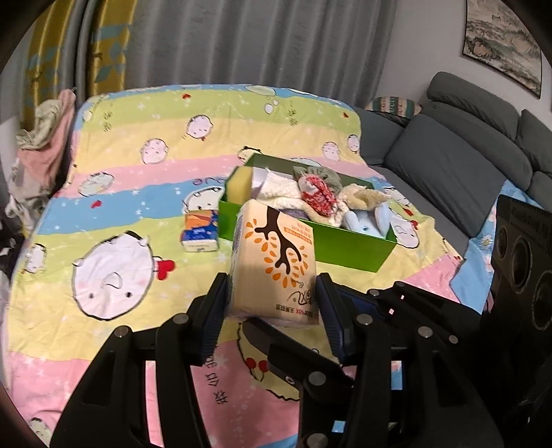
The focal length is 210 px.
the green box z distance from camera ... 11.9 inches
the spot at pixel [127, 311] to the cartoon bedspread at [114, 193] dist ... 11.4 inches
